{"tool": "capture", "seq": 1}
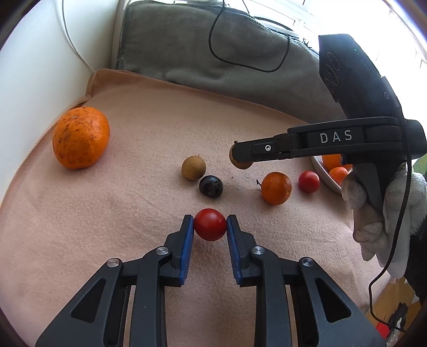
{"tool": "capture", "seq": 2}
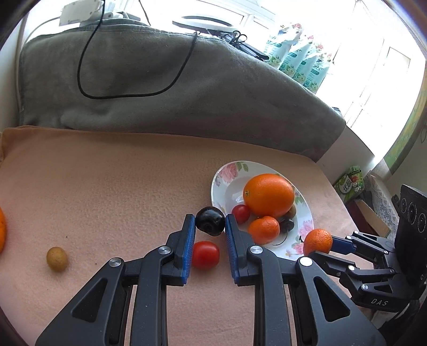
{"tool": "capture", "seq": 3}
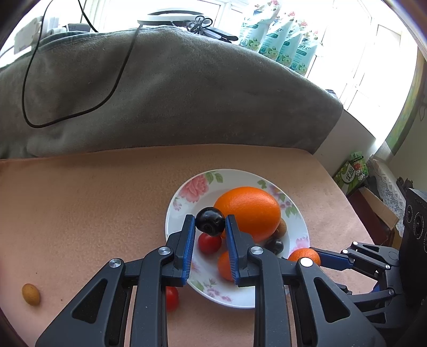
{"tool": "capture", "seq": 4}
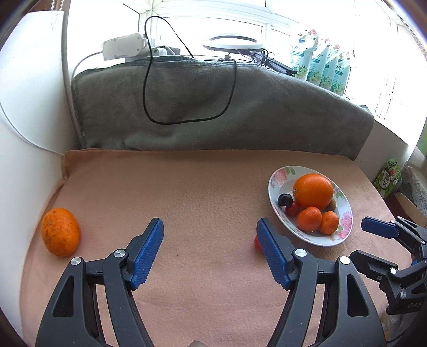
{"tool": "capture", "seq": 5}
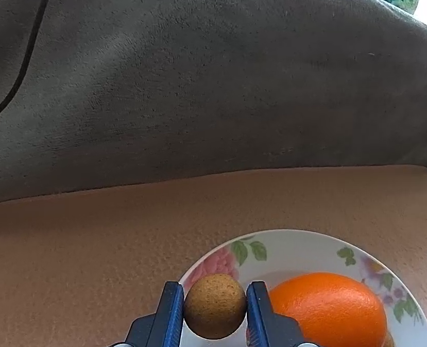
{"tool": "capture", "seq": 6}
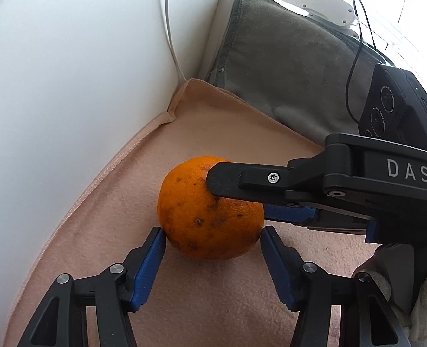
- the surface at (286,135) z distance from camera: 28.9 cm
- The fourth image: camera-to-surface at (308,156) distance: 37.0 cm
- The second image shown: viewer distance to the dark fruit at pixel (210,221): 11.6 cm
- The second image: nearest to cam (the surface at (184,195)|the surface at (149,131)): The surface at (184,195)
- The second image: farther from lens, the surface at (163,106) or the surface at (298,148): The surface at (298,148)
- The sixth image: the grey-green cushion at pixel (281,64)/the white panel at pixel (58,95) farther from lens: The grey-green cushion
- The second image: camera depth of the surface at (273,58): 36.6 cm
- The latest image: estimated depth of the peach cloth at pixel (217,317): 10.5 cm
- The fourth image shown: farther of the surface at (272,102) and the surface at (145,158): The surface at (145,158)
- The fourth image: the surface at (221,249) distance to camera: 20.0 cm
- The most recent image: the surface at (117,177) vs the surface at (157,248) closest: The surface at (157,248)
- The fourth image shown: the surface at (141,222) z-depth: 21.8 cm
